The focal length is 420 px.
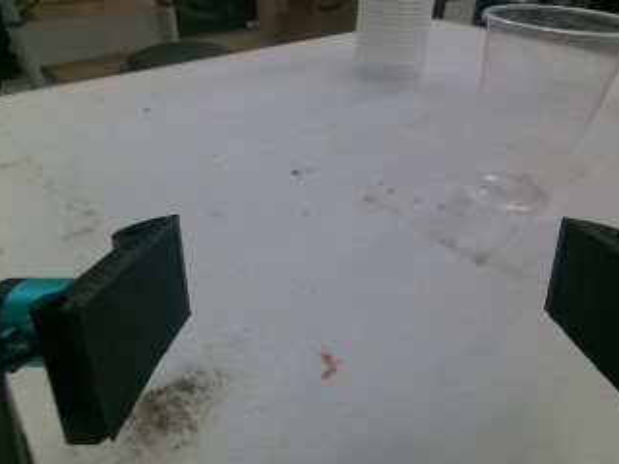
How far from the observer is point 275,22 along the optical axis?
247.0 centimetres

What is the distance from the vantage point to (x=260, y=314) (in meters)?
0.16

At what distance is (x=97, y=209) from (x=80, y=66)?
2.01 m

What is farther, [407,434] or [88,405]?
[407,434]

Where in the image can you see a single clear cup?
(546, 107)

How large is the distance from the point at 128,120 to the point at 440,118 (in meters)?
0.25

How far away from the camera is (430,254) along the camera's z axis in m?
0.20

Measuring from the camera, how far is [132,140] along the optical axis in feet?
0.96

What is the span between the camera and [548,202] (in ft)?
0.77

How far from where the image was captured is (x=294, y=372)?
0.14 metres

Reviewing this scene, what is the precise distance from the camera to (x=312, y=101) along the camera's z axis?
36.5 centimetres

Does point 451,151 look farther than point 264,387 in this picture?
Yes

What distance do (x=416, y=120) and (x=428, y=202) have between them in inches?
4.94

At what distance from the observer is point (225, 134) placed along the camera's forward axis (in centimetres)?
30.4

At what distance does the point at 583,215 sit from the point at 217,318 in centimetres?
20.1

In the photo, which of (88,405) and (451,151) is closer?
(88,405)

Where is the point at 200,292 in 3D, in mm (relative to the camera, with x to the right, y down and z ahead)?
(-45, 25, 174)

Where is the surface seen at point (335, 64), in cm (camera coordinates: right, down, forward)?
(3.0, -18.8, 46.7)
